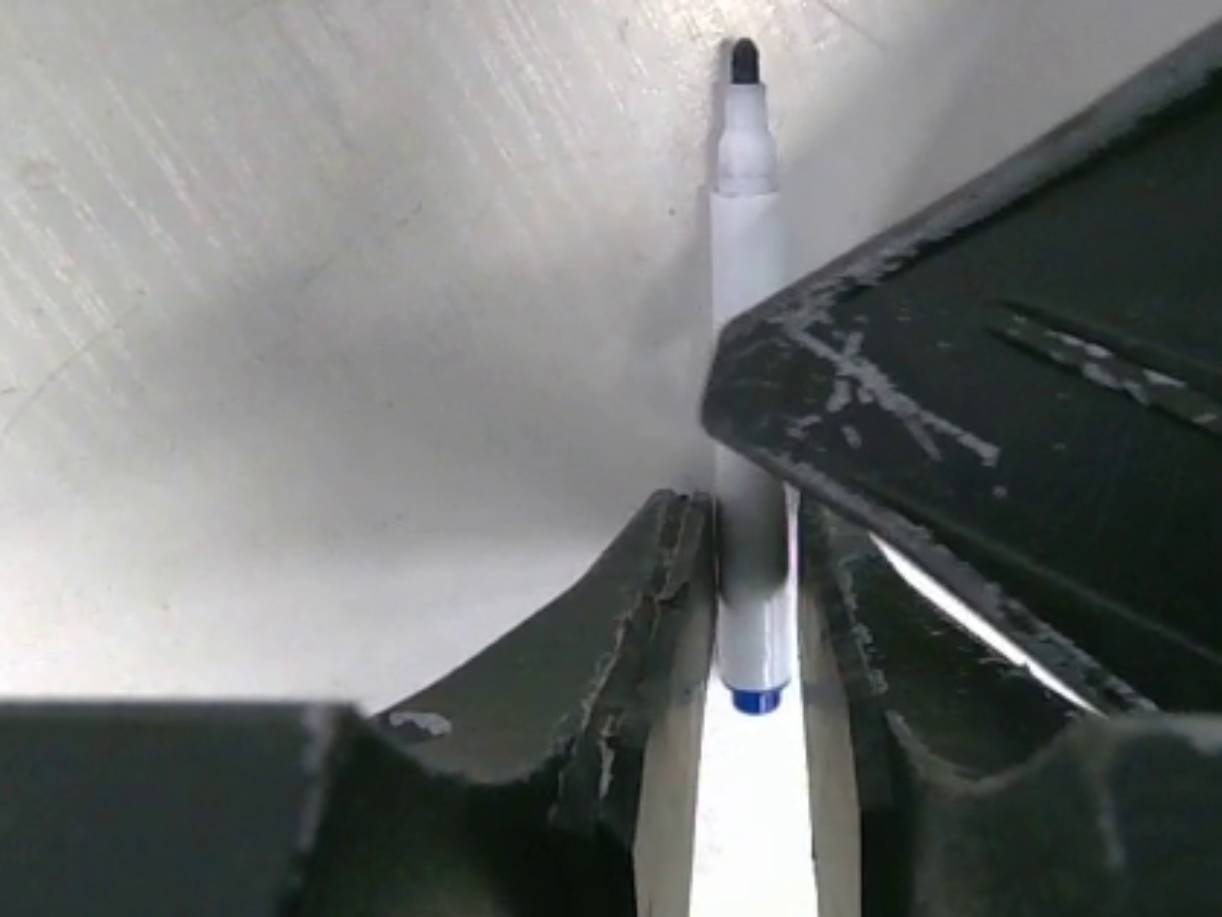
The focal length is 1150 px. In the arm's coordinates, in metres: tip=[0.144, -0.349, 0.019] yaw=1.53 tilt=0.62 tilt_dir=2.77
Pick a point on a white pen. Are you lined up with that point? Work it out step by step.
White pen: at (743, 190)
Where the gripper would land if it went straight down: (749, 513)
Offset right in the picture: about -0.001 m
Offset up in the picture: about 0.042 m
Picture right, in the arm's axes = (cos(yaw), sin(yaw)) = (cos(1.53), sin(1.53)) = (0.041, 0.999)
Picture up, in the arm's axes = (-sin(yaw), cos(yaw)) = (-0.999, 0.041)
Move = offset right * picture right + offset up * picture up = -0.001 * (0.041, 0.999) + 0.042 * (-0.999, 0.041) = (-0.042, 0.001) m
Goal = tip + move = (0.144, -0.349) + (-0.042, 0.001) = (0.102, -0.348) m
Length of the move = sqrt((-0.042)^2 + 0.001^2) = 0.042 m
Lined up (within 0.02 m)? 0.042 >= 0.02, so no
